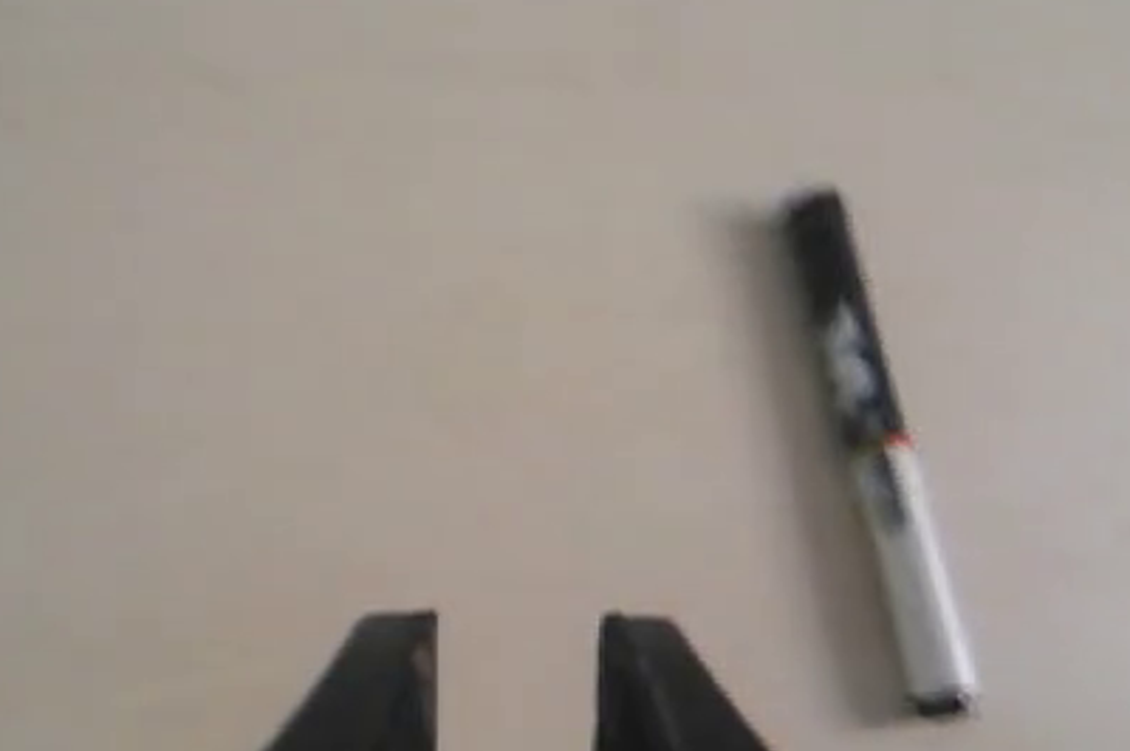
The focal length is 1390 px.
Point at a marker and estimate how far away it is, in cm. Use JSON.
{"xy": [871, 424], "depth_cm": 35.6}
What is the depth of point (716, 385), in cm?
35.9
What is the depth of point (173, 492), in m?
0.317
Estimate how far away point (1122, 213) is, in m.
0.409
